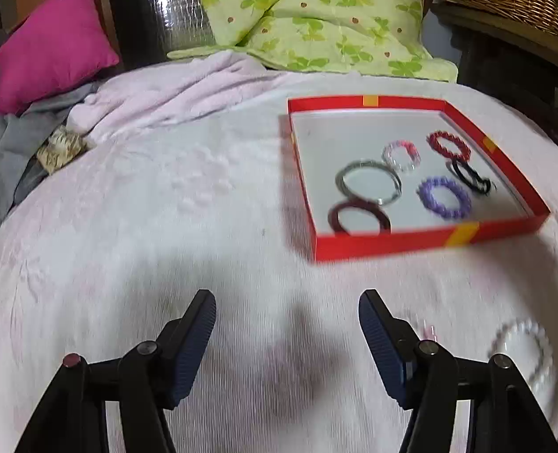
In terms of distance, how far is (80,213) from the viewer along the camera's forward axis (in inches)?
10.99

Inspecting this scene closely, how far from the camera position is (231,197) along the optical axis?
0.271 meters

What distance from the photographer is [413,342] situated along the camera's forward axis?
7.8cm

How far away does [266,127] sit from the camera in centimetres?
37.2

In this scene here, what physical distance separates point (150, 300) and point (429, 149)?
1.137 ft

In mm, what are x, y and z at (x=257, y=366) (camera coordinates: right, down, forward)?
(-14, 89, 157)

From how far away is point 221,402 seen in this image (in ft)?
0.464

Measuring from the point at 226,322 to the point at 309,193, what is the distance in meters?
0.142

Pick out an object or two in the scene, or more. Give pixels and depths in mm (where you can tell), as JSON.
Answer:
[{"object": "black hair tie", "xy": [471, 178]}, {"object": "dark red bangle", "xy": [359, 216]}, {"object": "red-rimmed white tray", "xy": [427, 242], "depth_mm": 192}, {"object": "silver bangle", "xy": [368, 182]}, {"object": "purple bead bracelet", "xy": [445, 197]}, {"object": "white pearl bracelet", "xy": [522, 348]}]

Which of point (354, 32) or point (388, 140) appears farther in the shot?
point (354, 32)

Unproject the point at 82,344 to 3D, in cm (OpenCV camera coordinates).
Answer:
(-16.3, 9.7, 16.5)

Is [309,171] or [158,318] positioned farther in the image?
[309,171]

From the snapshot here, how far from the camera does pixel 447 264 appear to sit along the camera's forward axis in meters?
0.192

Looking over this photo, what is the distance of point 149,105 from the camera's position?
452mm

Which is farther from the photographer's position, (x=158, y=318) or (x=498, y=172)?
(x=498, y=172)

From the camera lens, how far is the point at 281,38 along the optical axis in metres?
0.665

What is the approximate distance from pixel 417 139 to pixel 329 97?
0.143m

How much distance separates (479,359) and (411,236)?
0.356ft
